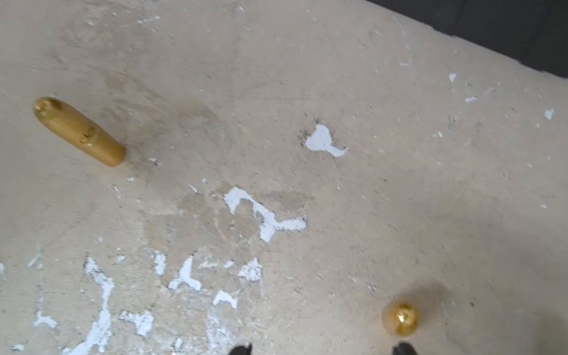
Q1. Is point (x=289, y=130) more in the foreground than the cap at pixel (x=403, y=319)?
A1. Nope

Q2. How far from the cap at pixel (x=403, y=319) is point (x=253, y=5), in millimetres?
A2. Somewhere around 267 millimetres.

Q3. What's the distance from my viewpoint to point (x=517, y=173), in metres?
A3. The depth is 0.239 metres.

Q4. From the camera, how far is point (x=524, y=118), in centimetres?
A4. Looks like 25.0 centimetres.

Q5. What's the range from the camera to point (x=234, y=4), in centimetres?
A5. Maybe 33.0 centimetres.

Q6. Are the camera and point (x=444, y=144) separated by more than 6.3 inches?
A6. Yep

